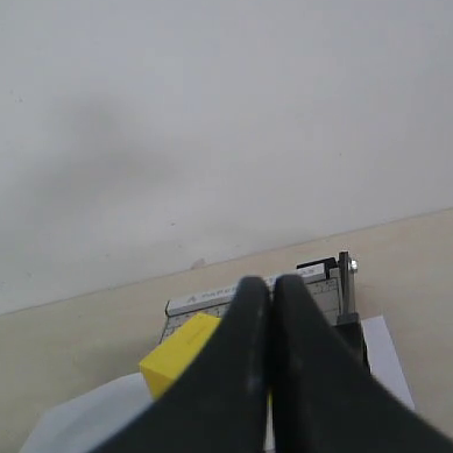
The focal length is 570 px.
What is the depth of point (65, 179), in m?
0.699
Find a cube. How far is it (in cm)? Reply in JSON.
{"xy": [176, 356], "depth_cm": 39.6}
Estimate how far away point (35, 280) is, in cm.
76.0
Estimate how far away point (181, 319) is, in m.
0.559
